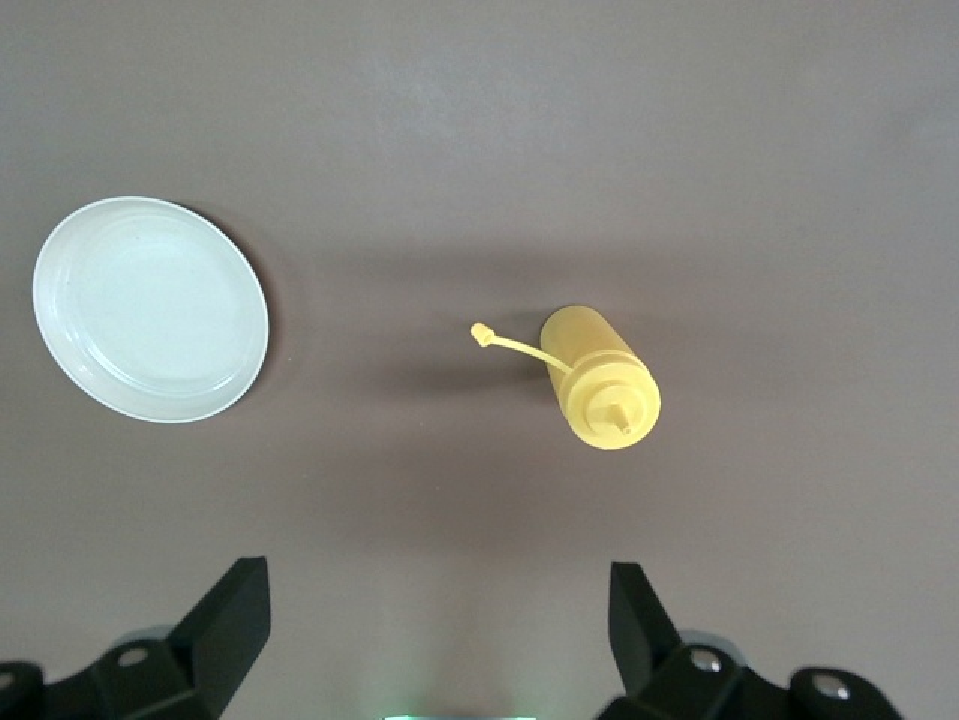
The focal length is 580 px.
width of the cream plate located at (152, 306)? Reply in plain English.

The cream plate located at (152, 306) is approximately 20.0 cm in width.

What's the range from the camera to the yellow bottle located at (607, 393)? Reply in plain English.

Looking through the camera, the yellow bottle located at (607, 393) is about 36.5 cm away.

How far is it from the cream plate located at (152, 306) over to the yellow bottle located at (607, 393)? Reply in plain English.

As the crow flies, the cream plate located at (152, 306) to the yellow bottle located at (607, 393) is 40.6 cm.

Tell me the distance between the camera and the cream plate located at (152, 306). Reply in plain English.

Along the camera's viewing axis, the cream plate located at (152, 306) is 51.1 cm out.

